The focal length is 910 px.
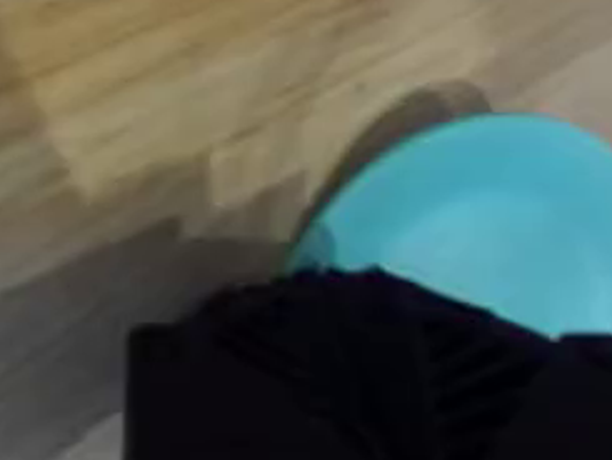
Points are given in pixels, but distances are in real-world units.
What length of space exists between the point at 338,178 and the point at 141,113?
0.230ft

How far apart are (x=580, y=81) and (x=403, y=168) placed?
0.358 feet

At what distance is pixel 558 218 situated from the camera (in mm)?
242

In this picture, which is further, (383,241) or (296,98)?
(383,241)

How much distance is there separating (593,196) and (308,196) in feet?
0.245

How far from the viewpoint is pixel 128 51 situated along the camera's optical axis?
148 mm

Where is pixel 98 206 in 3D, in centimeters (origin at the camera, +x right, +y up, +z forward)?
(-3.6, 0.4, 15.5)

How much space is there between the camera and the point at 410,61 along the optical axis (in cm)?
22.0

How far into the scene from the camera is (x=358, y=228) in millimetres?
217

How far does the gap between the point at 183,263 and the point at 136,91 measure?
1.64 inches

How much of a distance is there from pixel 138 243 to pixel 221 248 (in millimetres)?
25

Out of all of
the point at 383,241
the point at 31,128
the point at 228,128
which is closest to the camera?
the point at 31,128

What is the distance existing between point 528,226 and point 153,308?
0.104 metres

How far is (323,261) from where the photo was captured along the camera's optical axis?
21.5 centimetres

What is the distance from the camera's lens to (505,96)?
0.268 m

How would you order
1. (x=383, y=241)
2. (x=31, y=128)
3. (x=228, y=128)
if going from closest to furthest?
(x=31, y=128)
(x=228, y=128)
(x=383, y=241)

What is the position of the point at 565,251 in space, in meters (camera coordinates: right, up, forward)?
(0.063, -0.005, 0.247)

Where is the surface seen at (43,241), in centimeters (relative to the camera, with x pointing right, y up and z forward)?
(-4.3, -0.2, 14.8)

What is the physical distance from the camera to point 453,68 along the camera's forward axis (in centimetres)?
23.6

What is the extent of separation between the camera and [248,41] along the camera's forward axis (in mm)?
171

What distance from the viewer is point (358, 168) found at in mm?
220

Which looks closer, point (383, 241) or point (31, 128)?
point (31, 128)
